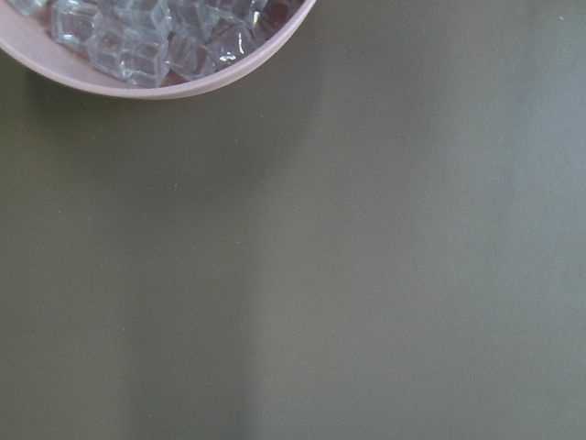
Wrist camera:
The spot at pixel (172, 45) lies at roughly 24 cm from the camera.
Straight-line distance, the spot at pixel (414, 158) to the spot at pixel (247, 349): 18 cm.
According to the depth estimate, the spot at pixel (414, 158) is 29 cm from the camera.
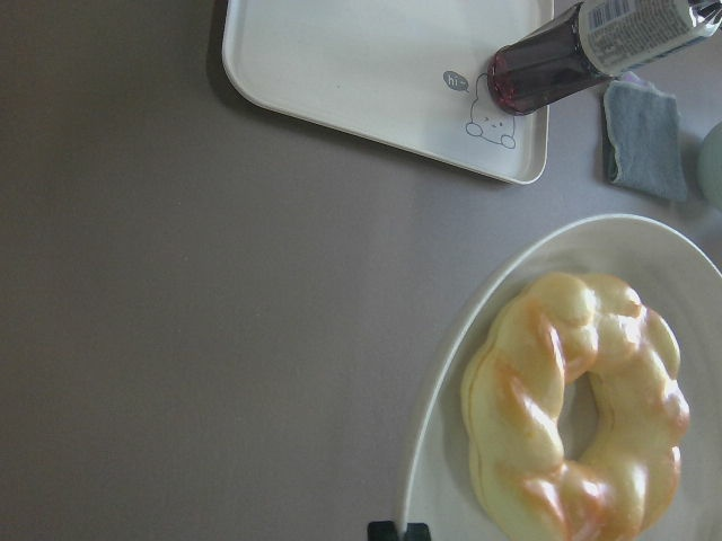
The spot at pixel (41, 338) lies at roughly 30 cm from the camera.
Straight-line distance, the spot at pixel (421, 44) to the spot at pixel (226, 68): 18 cm.
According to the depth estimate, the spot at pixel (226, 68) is 35 cm from the camera.
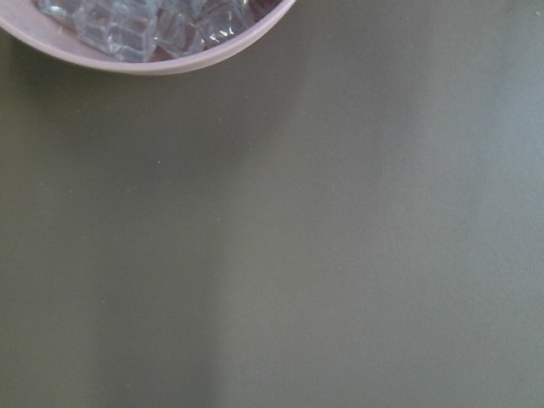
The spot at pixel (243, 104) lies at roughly 27 cm from the camera.
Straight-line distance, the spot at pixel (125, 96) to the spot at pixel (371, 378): 27 cm.
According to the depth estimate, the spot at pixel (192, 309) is 28 cm from the camera.
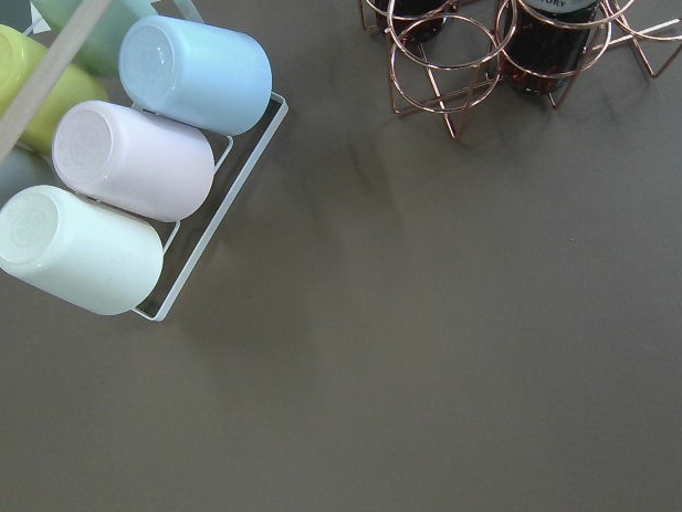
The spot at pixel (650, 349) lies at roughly 39 cm from the camera.
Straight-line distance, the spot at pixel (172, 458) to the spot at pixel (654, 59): 53 cm.
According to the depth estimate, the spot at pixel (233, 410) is 42 cm from the camera.
